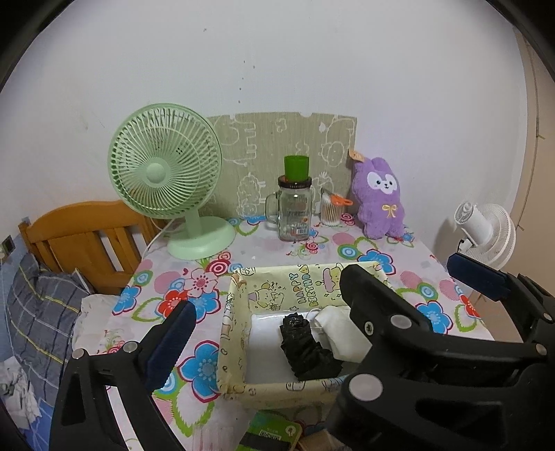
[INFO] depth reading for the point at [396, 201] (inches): 18.5
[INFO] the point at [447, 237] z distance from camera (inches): 28.2
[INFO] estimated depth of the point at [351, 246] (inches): 18.3
